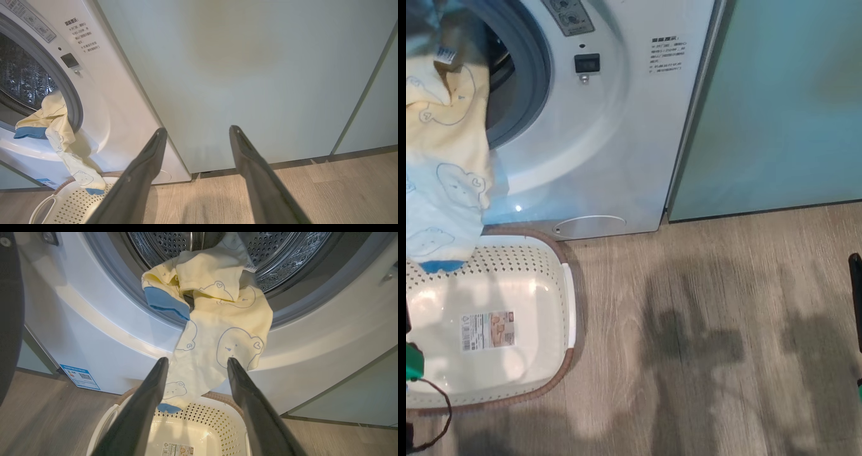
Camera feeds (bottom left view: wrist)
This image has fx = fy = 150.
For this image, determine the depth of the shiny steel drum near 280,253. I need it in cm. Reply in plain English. The camera is 44.6 centimeters from the shiny steel drum near 280,253.
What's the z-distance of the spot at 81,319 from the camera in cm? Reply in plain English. That's 22.5 centimeters.
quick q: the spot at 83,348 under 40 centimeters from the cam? Yes
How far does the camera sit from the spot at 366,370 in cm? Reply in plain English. Around 26.1 centimeters.
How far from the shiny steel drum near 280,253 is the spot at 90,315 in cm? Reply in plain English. That's roughly 51.3 centimeters.
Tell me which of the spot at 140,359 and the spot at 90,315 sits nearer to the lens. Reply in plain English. The nearer one is the spot at 90,315.
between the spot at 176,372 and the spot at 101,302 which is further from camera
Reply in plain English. The spot at 176,372 is more distant.
